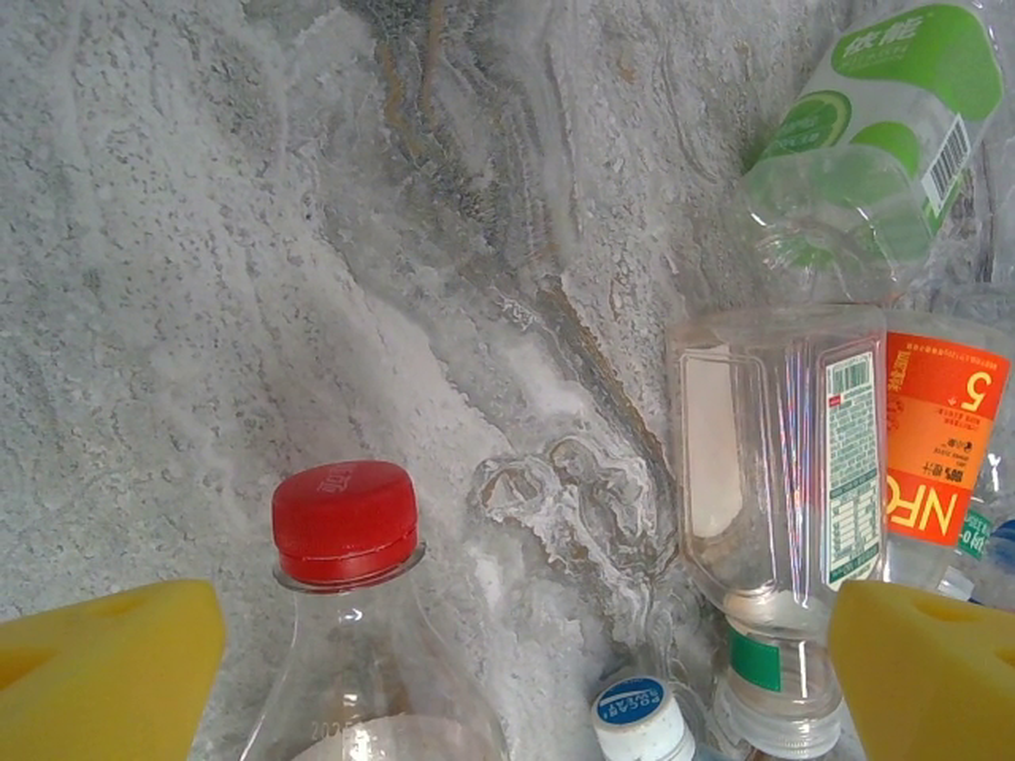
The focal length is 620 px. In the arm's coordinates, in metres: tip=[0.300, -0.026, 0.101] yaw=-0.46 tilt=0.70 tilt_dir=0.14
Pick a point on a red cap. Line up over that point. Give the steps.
Red cap: at (343, 523)
Going straight down, the gripper lands at: (404, 537)
Offset right in the picture ≈ -0.013 m
Offset up in the picture ≈ 0.005 m
Picture right, in the arm's axes = (cos(yaw), sin(yaw)) = (cos(-0.46), sin(-0.46)) = (0.896, -0.444)
Picture up, in the arm's axes = (-sin(yaw), cos(yaw)) = (0.444, 0.896)
Move = offset right × picture right + offset up × picture up = -0.013 × (0.896, -0.444) + 0.005 × (0.444, 0.896) = (-0.009, 0.010) m
New position = tip + move = (0.300, -0.026) + (-0.009, 0.010) = (0.291, -0.016) m
Distance to move = √((-0.009)² + 0.010²) = 0.013 m
Lined up before the move (within 0.02 m)? 0.013 < 0.02, so yes
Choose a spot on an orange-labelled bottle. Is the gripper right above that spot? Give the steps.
Orange-labelled bottle: at (941, 428)
Going straight down, the gripper lands at: (404, 537)
Offset right in the picture ≈ 0.211 m
Offset up in the picture ≈ 0.005 m
Picture right, in the arm's axes = (cos(yaw), sin(yaw)) = (cos(-0.46), sin(-0.46)) = (0.896, -0.444)
Picture up, in the arm's axes = (-sin(yaw), cos(yaw)) = (0.444, 0.896)
Move = offset right × picture right + offset up × picture up = 0.211 × (0.896, -0.444) + 0.005 × (0.444, 0.896) = (0.191, -0.089) m
New position = tip + move = (0.300, -0.026) + (0.191, -0.089) = (0.491, -0.115) m
Distance to move = √(0.191² + (-0.089)²) = 0.211 m
Lined up (within 0.02 m)? 0.211 ≥ 0.02, so no
